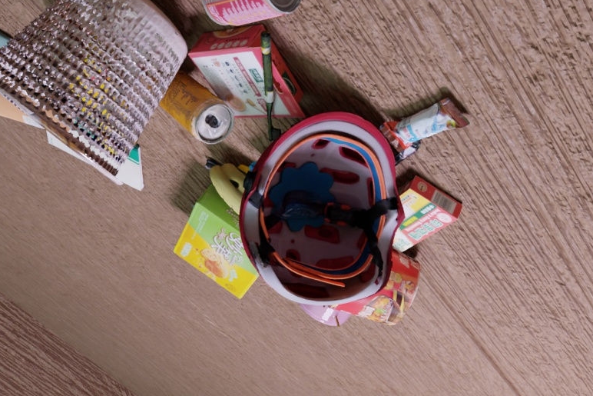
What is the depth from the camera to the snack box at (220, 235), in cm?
123.9
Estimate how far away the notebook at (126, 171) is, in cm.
129.5
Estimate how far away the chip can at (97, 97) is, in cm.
107.5
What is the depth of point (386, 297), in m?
1.020
